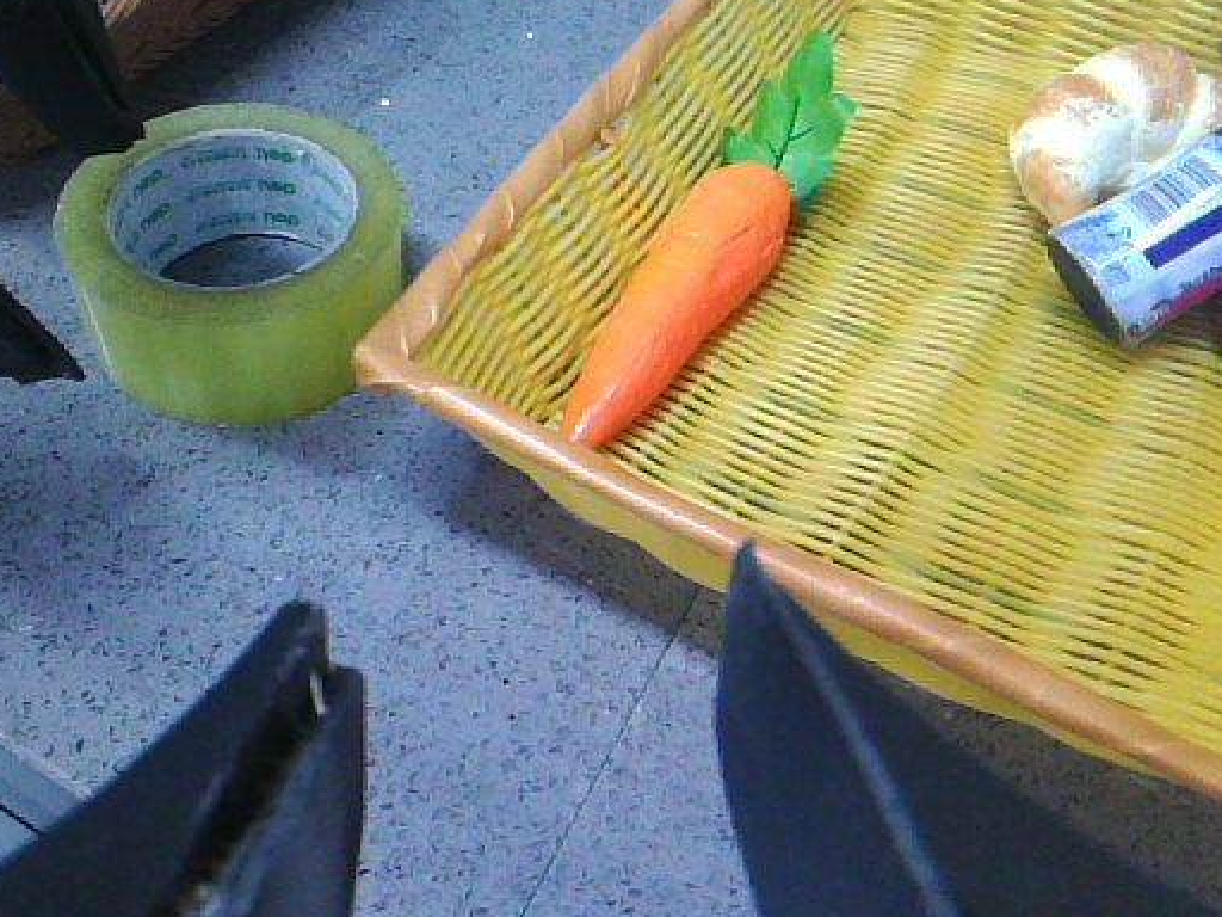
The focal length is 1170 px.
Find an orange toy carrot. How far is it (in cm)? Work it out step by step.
Pixel: (717, 244)
Endpoints: (671, 215), (762, 281)
Size in the image = √((762 - 671)² + (281 - 215)²) = 112 px
Real size ≈ 3.8 cm
Depth = focal length × real size / size in the image = 1170 × 3.8 / 112 = 39.7 cm
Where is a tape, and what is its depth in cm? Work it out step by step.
Pixel: (249, 352)
Endpoints: (65, 263), (399, 263)
Size in the image = 399 - 65 = 334 px
Real size ≈ 10.3 cm
Depth = focal length × real size / size in the image = 1170 × 10.3 / 334 = 36.1 cm
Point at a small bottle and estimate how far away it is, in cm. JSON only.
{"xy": [1194, 230], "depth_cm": 38.1}
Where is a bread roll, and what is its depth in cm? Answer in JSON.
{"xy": [1108, 122], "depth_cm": 43.1}
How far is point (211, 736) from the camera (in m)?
0.086
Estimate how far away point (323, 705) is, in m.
0.098
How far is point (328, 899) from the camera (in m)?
0.100
